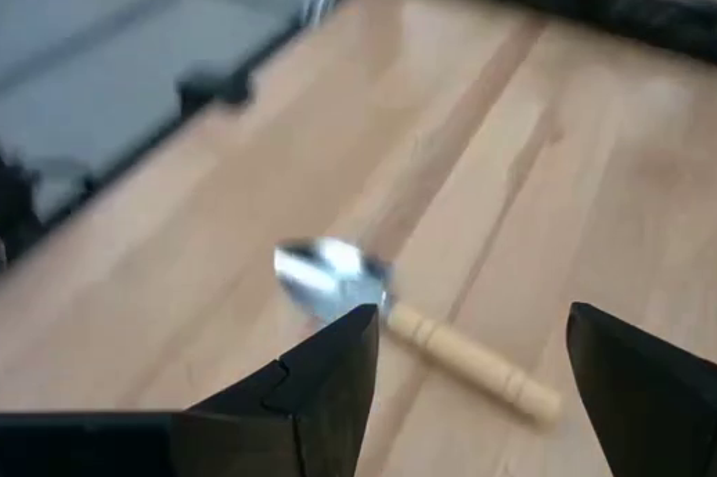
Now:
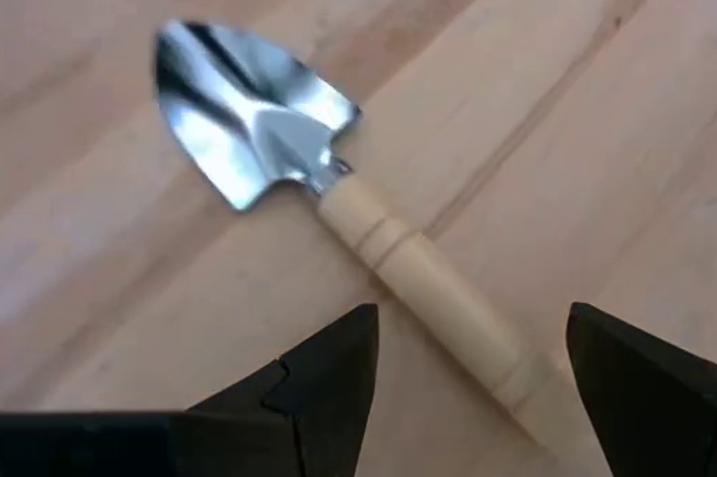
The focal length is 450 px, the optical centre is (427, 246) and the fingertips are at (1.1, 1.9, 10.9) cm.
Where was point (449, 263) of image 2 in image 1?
[462, 334]
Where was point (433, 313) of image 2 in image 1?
[461, 363]
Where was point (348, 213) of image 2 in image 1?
[401, 321]
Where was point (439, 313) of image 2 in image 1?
[463, 361]
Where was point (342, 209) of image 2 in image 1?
[399, 320]
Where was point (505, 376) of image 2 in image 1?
[507, 381]
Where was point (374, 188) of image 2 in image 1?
[412, 305]
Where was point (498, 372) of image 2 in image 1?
[502, 380]
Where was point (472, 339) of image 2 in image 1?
[484, 368]
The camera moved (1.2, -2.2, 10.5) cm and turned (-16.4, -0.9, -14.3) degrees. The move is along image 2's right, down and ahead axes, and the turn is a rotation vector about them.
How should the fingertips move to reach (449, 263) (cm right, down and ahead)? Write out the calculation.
Same point in image 1: (462, 334)
Lens distortion: small
Without the rotation = (462, 334) rotated by (16.4, 0.9, 14.3) degrees = (462, 212)
Disparity in y = 212 − 263 = -51 px
Pixels from centre = 212 − 246 = -34 px
Depth = (focal length × move down − pixels from centre × move ahead) / disparity = (450 × (-2.2) − (-34) × 10.5) / (-51) = (-990 − (-357)) / (-51) = -633 / (-51) = 12.4 cm
Right of the camera = (x − centre x) × depth / focal length = (449 − 427) × 12.4 / 450 = 0.6 cm
Down from the camera = (y − centre y) × depth / focal length = (263 − 246) × 12.4 / 450 = 0.5 cm
Offset = (right, down, depth) − fingertips = (0.6, 0.5, 12.4) − (1.1, 1.9, 10.9) = (-0.5, -1.4, 1.5) cm
Between the fingers? no
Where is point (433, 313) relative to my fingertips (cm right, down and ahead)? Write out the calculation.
Same point in image 1: (461, 363)
Lens distortion: small
Without the rotation = (461, 363) rotated by (16.4, 0.9, 14.3) degrees = (454, 238)
Disparity in y = 238 − 313 = -75 px
Pixels from centre = 238 − 246 = -8 px
Depth = (focal length × move down − pixels from centre × move ahead) / disparity = (450 × (-2.2) − (-8) × 10.5) / (-75) = (-990 − (-84)) / (-75) = -906 / (-75) = 12.1 cm
Right of the camera = (x − centre x) × depth / focal length = (433 − 427) × 12.1 / 450 = 0.2 cm
Down from the camera = (y − centre y) × depth / focal length = (313 − 246) × 12.1 / 450 = 1.8 cm
Offset = (right, down, depth) − fingertips = (0.2, 1.8, 12.1) − (1.1, 1.9, 10.9) = (-0.9, -0.1, 1.2) cm
Between the fingers? maybe
